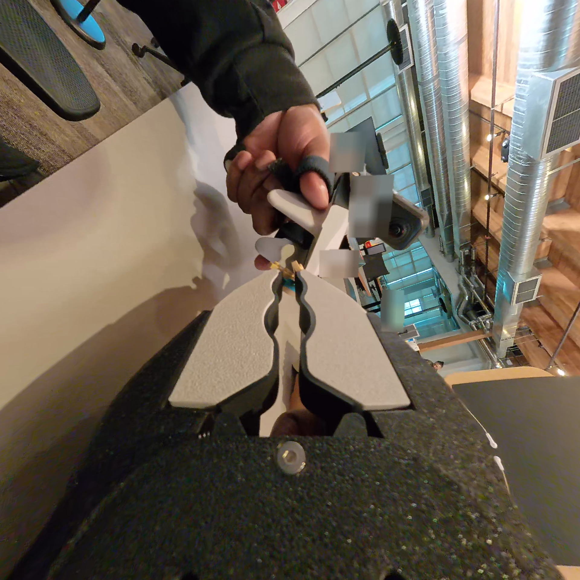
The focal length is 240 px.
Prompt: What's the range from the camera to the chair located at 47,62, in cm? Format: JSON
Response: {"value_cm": 24.1}

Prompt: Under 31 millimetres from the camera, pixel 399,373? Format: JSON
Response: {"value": false}

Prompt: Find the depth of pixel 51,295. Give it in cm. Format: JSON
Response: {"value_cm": 10.1}

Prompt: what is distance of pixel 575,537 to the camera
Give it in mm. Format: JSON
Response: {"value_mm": 379}

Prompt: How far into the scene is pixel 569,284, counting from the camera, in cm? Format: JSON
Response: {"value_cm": 367.5}

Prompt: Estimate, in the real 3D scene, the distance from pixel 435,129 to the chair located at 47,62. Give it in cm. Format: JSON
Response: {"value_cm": 585.2}

